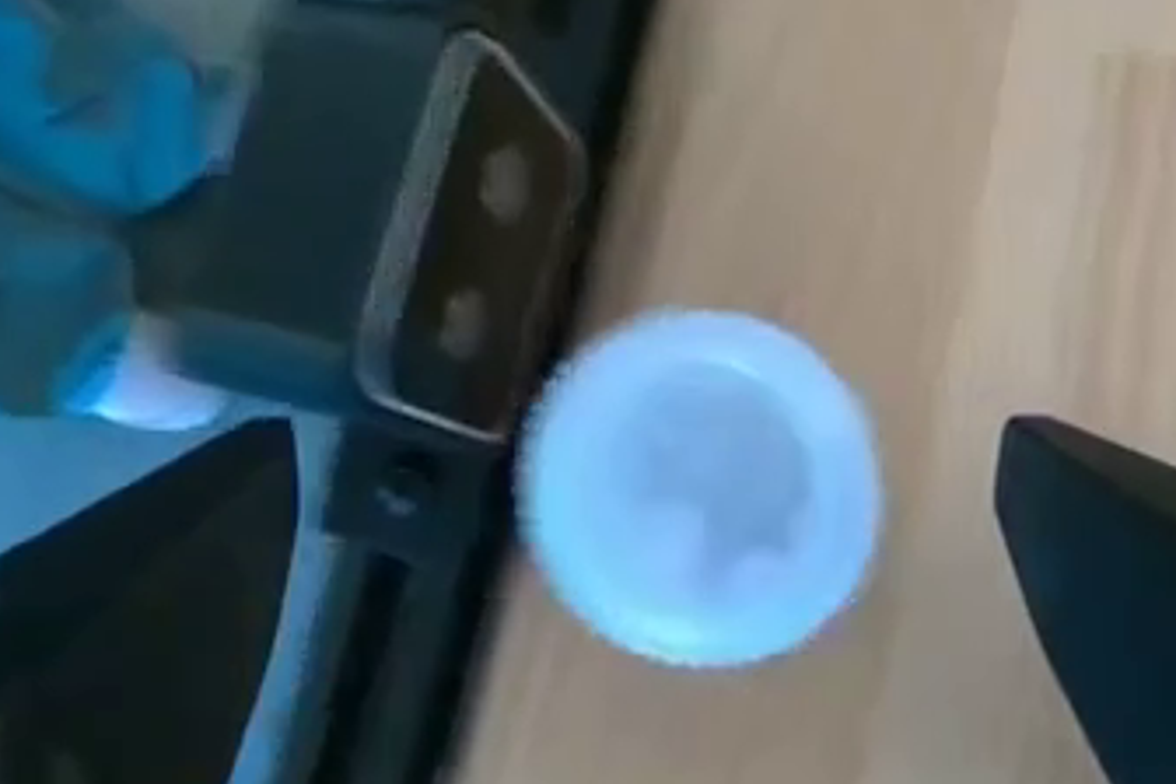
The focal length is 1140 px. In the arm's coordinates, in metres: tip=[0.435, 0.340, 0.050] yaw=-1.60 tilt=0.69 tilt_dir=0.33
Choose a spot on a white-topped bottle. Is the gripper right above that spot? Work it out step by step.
White-topped bottle: pixel (701, 488)
Going straight down, the gripper lands at: (676, 454)
Error right in the image ≈ 0.004 m
Error up in the image ≈ -0.004 m
Image right, in the arm's axes = (cos(yaw), sin(yaw)) = (cos(-1.60), sin(-1.60)) = (-0.029, -1.000)
Image up, in the arm's axes = (-sin(yaw), cos(yaw)) = (1.000, -0.029)
Move = error right * image right + error up * image up = 0.004 * (-0.029, -1.000) + (-0.004) * (1.000, -0.029) = (-0.004, -0.004) m
Target = tip + move = (0.435, 0.340) + (-0.004, -0.004) = (0.431, 0.336) m
Distance to move = sqrt((-0.004)^2 + (-0.004)^2) = 0.006 m
Lined up (within 0.02 m)? 0.006 < 0.02, so yes
